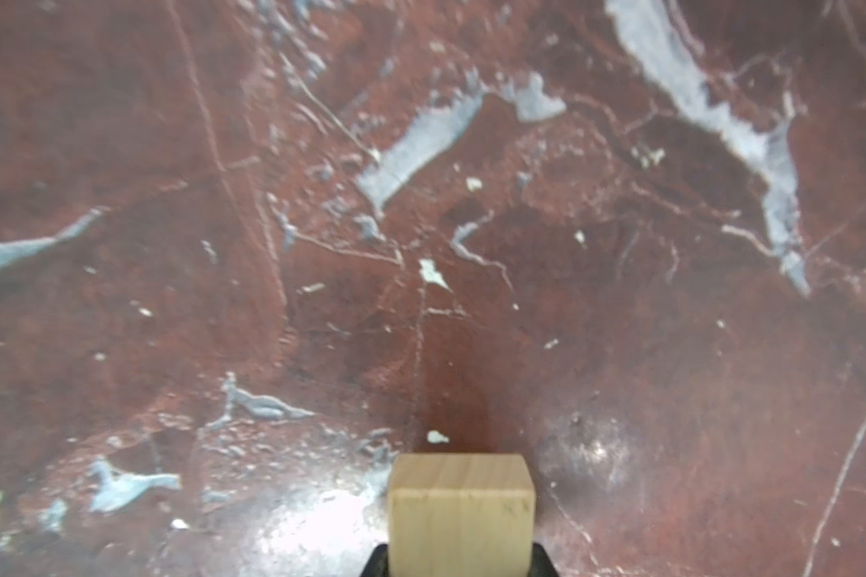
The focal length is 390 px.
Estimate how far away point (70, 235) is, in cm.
9.3
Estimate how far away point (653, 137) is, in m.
0.09
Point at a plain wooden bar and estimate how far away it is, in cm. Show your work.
Location: (459, 499)
Edges: (390, 574), (527, 574)
Apparent size = 527 − 390 = 137 px
Real size ≈ 2.9 cm
Depth = focal length × real size / apparent size = 390 × 2.9 / 137 = 8.3 cm
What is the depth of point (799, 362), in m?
0.10
